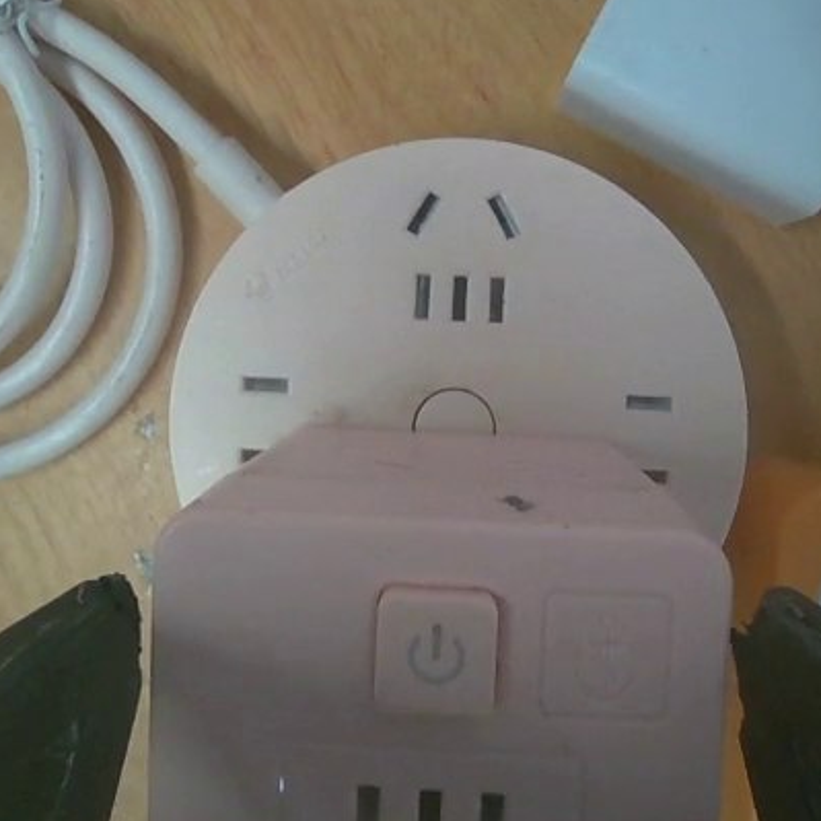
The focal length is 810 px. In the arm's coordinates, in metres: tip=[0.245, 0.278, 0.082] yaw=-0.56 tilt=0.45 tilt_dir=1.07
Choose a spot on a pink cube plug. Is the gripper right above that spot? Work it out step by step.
Pink cube plug: pixel (441, 636)
Where the gripper would land: (439, 628)
Offset right in the image ≈ 0.000 m
Offset up in the image ≈ 0.006 m
Image right, in the arm's axes = (cos(yaw), sin(yaw)) = (cos(-0.56), sin(-0.56)) = (0.847, -0.531)
Image up, in the arm's axes = (-sin(yaw), cos(yaw)) = (0.531, 0.847)
Move = offset right * image right + offset up * image up = 0.000 * (0.847, -0.531) + 0.006 * (0.531, 0.847) = (0.003, 0.005) m
New position = tip + move = (0.245, 0.278) + (0.003, 0.005) = (0.248, 0.283) m
Distance to move = sqrt(0.003^2 + 0.005^2) = 0.006 m
Lined up (within 0.02 m)? 0.006 < 0.02, so yes
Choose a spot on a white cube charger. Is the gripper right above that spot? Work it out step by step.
White cube charger: pixel (760, 27)
Where the gripper would land: (439, 628)
Offset right in the image ≈ 0.053 m
Offset up in the image ≈ 0.087 m
Image right, in the arm's axes = (cos(yaw), sin(yaw)) = (cos(-0.56), sin(-0.56)) = (0.847, -0.531)
Image up, in the arm's axes = (-sin(yaw), cos(yaw)) = (0.531, 0.847)
Move = offset right * image right + offset up * image up = 0.053 * (0.847, -0.531) + 0.087 * (0.531, 0.847) = (0.091, 0.046) m
New position = tip + move = (0.245, 0.278) + (0.091, 0.046) = (0.336, 0.324) m
Distance to move = sqrt(0.091^2 + 0.046^2) = 0.102 m
Lined up (within 0.02 m)? 0.102 >= 0.02, so no
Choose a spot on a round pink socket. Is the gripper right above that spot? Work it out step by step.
Round pink socket: pixel (461, 247)
Where the gripper would land: (439, 628)
Offset right in the image ≈ 0.002 m
Offset up in the image ≈ 0.050 m
Image right, in the arm's axes = (cos(yaw), sin(yaw)) = (cos(-0.56), sin(-0.56)) = (0.847, -0.531)
Image up, in the arm's axes = (-sin(yaw), cos(yaw)) = (0.531, 0.847)
Move = offset right * image right + offset up * image up = 0.002 * (0.847, -0.531) + 0.050 * (0.531, 0.847) = (0.028, 0.041) m
New position = tip + move = (0.245, 0.278) + (0.028, 0.041) = (0.273, 0.319) m
Distance to move = sqrt(0.028^2 + 0.041^2) = 0.050 m
Lined up (within 0.02 m)? 0.050 >= 0.02, so no
